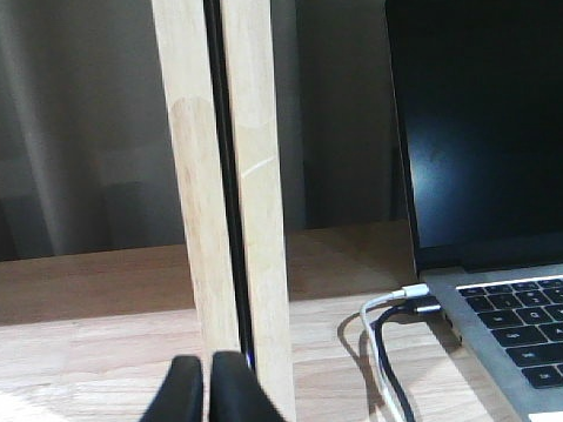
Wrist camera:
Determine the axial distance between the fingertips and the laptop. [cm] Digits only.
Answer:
35.9
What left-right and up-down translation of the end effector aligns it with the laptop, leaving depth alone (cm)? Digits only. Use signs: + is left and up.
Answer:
-22.4, 3.7
